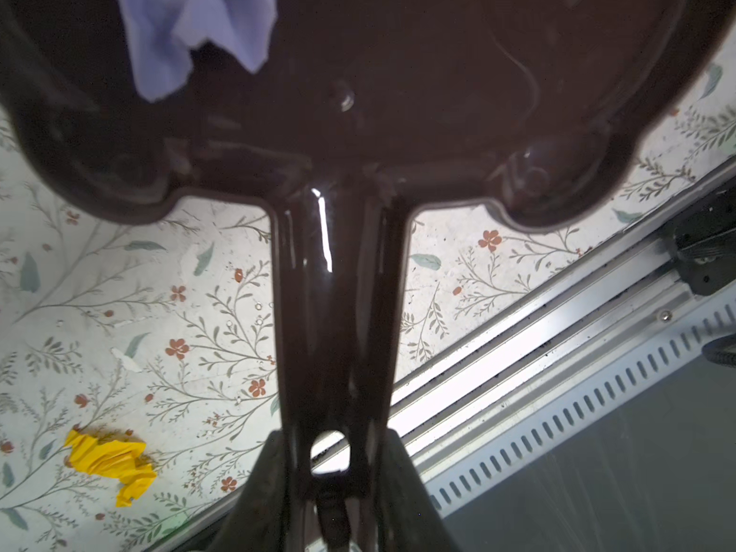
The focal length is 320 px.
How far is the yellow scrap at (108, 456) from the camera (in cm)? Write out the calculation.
True size ~ 8.4 cm
Edge pixels: (75, 429), (147, 488)
Apparent size = sqrt((147 - 75)**2 + (488 - 429)**2) = 93 px
Distance from the camera = focal length * true size / apparent size = 320 * 8.4 / 93 = 28.9 cm
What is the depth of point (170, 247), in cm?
27.2
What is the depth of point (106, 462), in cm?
28.0
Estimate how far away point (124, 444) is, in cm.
28.3
